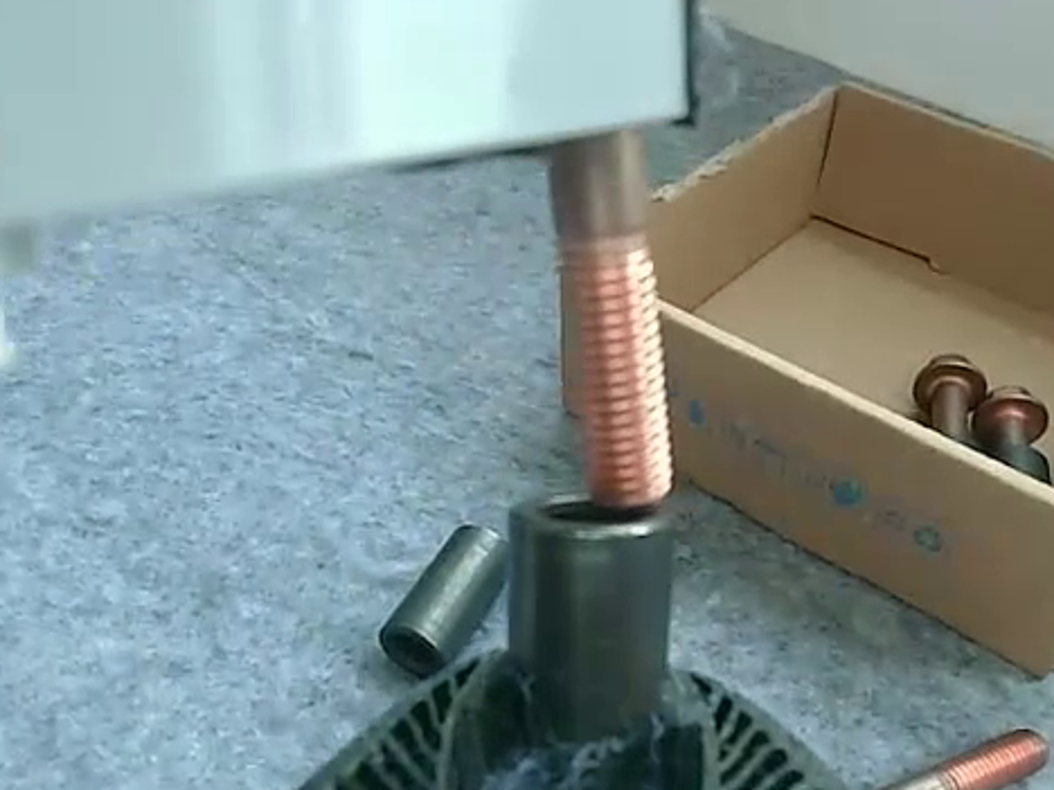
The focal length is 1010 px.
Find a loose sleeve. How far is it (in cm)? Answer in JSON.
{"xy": [442, 599], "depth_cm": 23.3}
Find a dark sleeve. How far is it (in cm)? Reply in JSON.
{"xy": [591, 613], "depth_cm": 10.4}
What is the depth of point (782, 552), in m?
0.269
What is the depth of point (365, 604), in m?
0.249
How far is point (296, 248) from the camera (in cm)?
35.9
